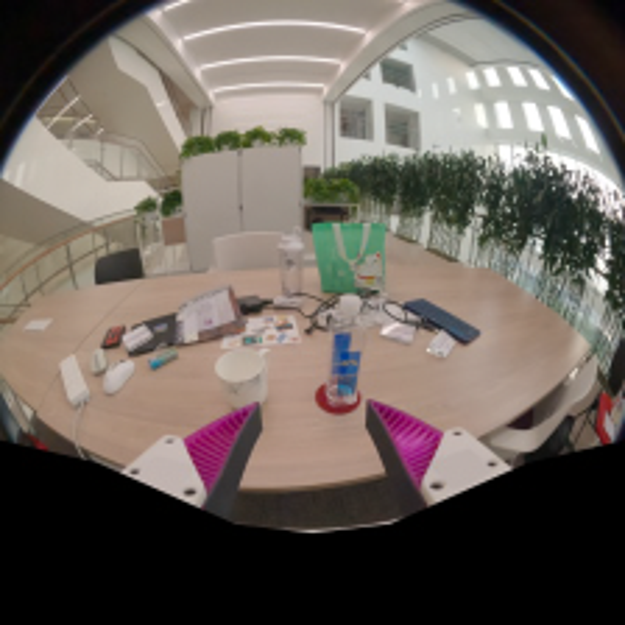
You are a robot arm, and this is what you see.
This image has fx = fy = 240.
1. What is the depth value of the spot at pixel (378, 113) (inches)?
194.9 in or so.
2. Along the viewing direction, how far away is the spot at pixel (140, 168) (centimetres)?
It's 396.2 cm away.
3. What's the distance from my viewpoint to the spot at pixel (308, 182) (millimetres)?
The camera is 2763 mm from the spot at pixel (308, 182).
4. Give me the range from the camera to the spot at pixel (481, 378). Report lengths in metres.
Roughly 0.473 m from the viewpoint.
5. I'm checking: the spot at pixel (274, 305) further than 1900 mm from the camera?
No.
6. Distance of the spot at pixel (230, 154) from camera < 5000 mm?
Yes.
